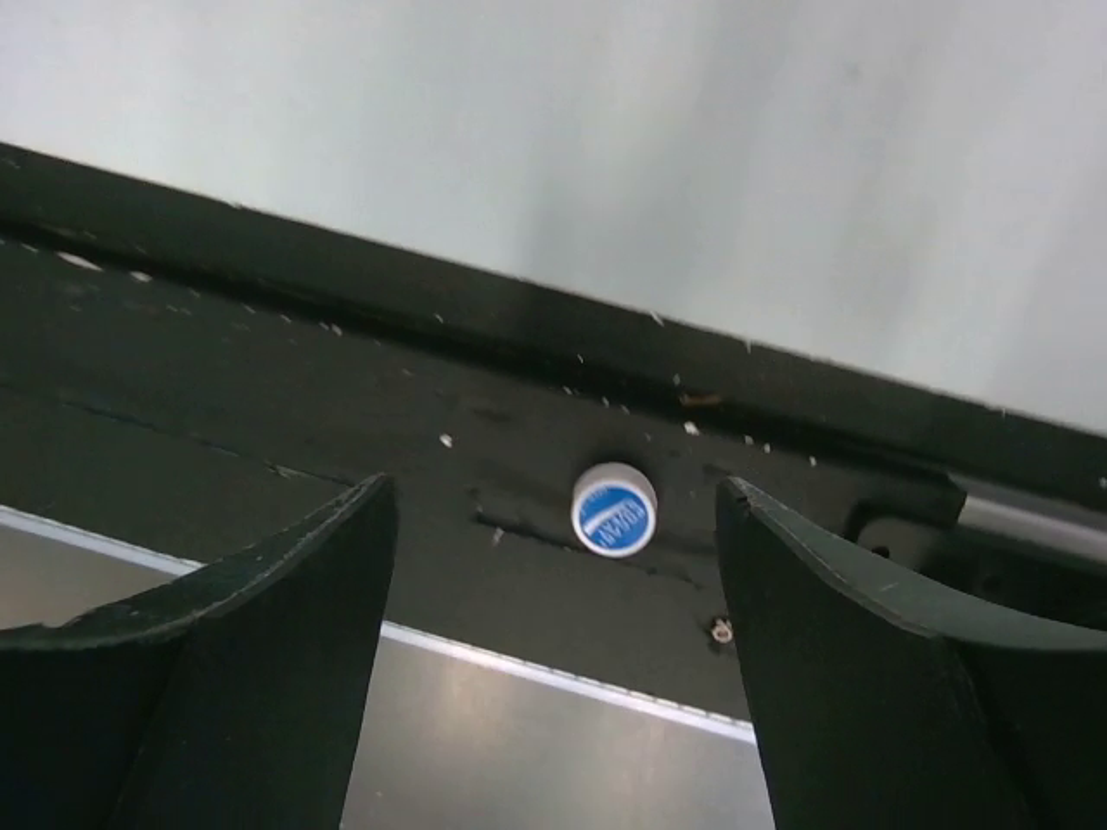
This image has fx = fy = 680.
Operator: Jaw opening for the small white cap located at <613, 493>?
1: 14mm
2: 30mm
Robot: 2
